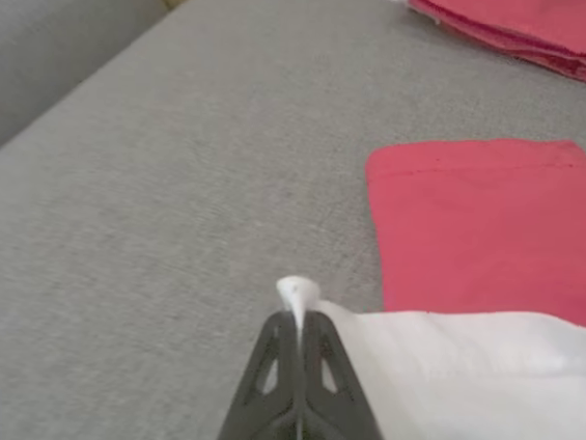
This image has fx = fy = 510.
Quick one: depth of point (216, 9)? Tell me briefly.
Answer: Along the camera's viewing axis, point (216, 9) is 37.0 centimeters out.
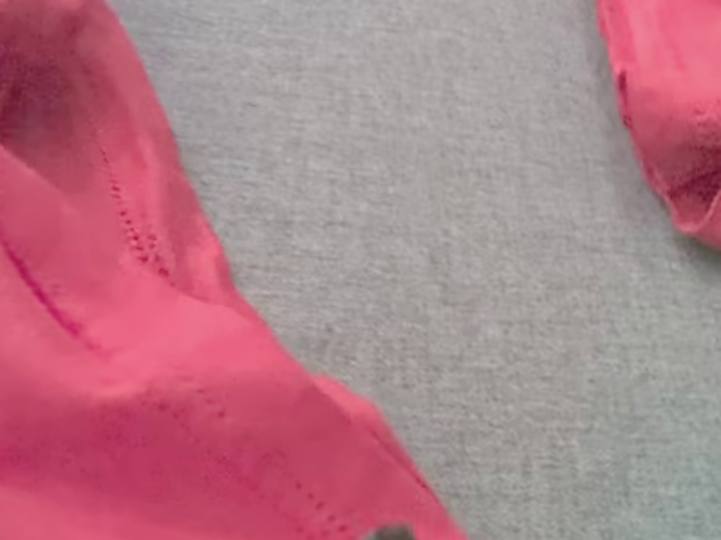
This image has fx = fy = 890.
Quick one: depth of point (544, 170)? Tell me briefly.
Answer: Along the camera's viewing axis, point (544, 170) is 19.7 centimeters out.
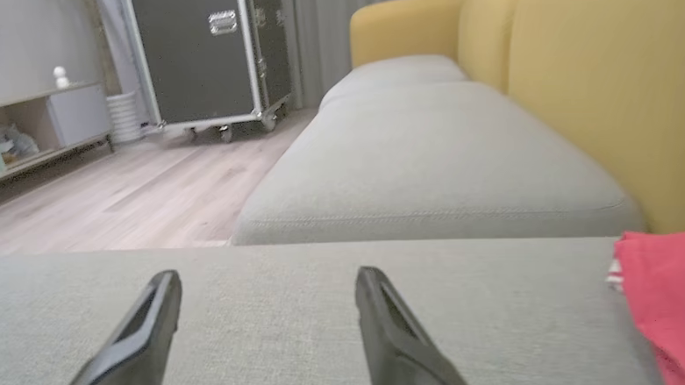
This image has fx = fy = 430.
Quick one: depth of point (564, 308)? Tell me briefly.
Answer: Along the camera's viewing axis, point (564, 308) is 30.8 centimeters out.
